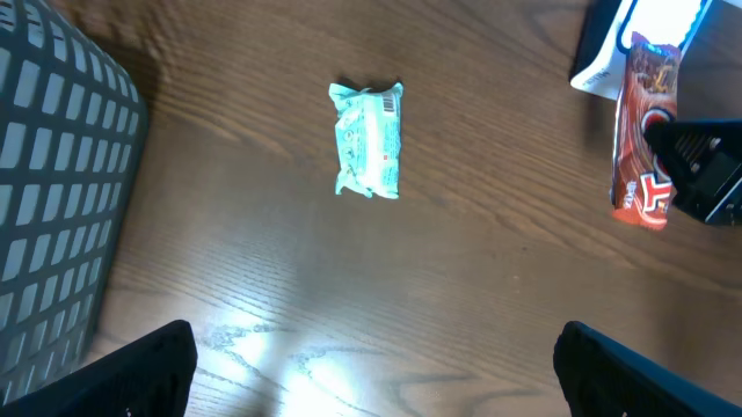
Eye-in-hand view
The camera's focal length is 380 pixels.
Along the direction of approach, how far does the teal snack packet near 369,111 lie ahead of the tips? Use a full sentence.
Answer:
Along where the gripper points, the separation between its tips and the teal snack packet near 369,111 is 31.7 centimetres.
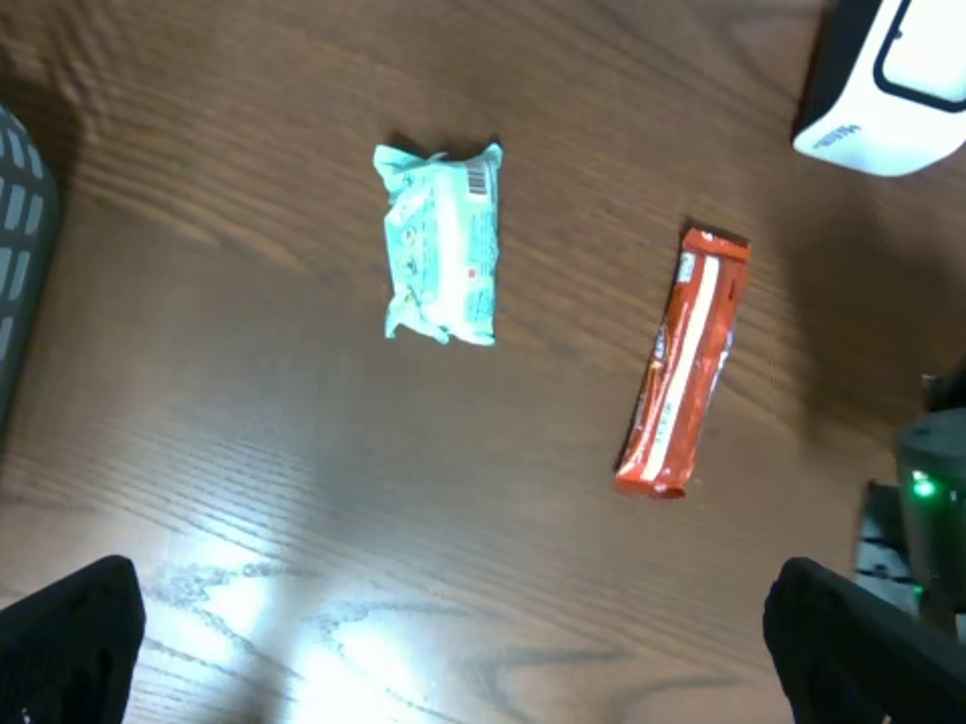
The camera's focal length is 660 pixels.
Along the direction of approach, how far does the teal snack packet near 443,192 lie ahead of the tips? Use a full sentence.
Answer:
Along where the gripper points, the separation between its tips and the teal snack packet near 443,192 is 31.8 centimetres.
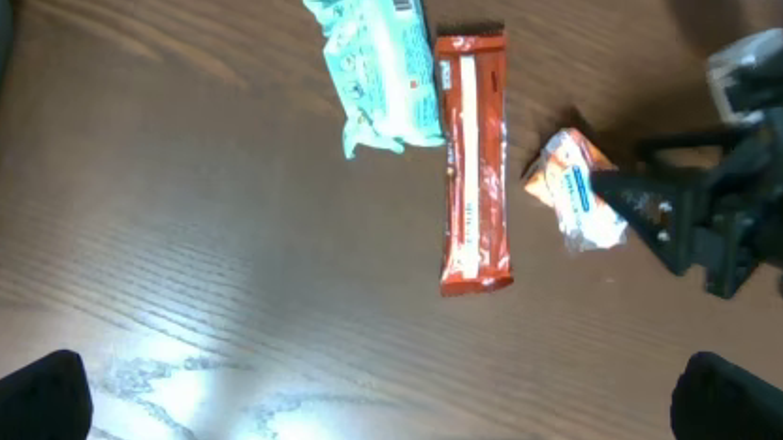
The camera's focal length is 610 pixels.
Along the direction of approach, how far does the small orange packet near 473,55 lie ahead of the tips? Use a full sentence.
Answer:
Along where the gripper points, the separation between its tips and the small orange packet near 473,55 is 33.3 centimetres.
